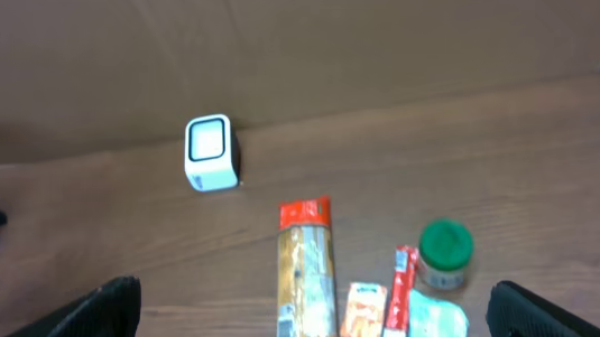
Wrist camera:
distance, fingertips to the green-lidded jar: 40.8 centimetres
